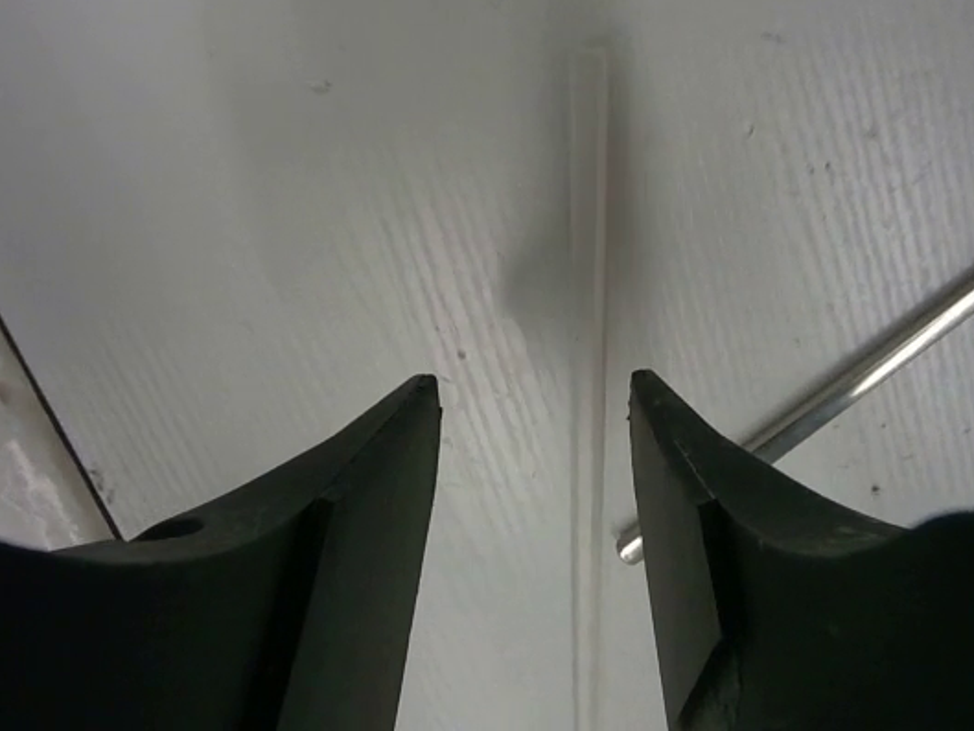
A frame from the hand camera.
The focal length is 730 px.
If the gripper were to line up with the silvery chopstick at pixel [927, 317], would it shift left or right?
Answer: right
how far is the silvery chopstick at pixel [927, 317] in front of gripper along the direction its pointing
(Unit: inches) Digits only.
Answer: 0.7
